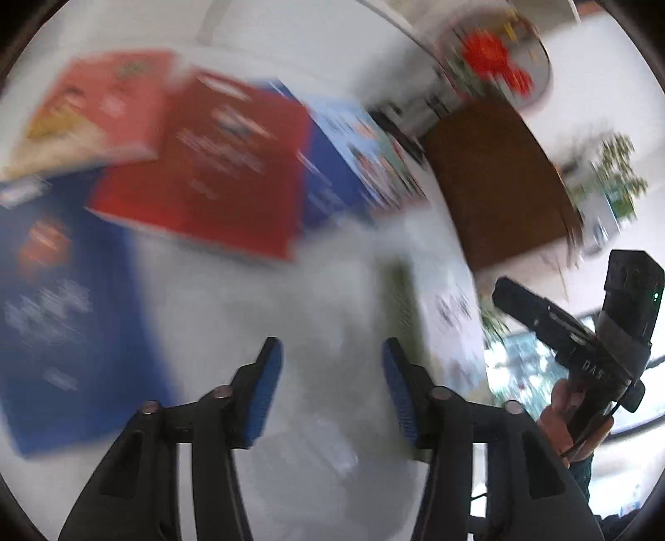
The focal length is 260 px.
<question>I need to know which is nearer the camera, pixel <342, 168> or pixel <400, 358>.</question>
<answer>pixel <400, 358></answer>
<question>I need to know which is nearer the camera, pixel <321, 204> or pixel <208, 150>.</question>
<answer>pixel <208, 150></answer>
<question>I need to know which is nearer the camera, pixel <309, 429> or pixel <435, 185>.</question>
<answer>pixel <309, 429></answer>
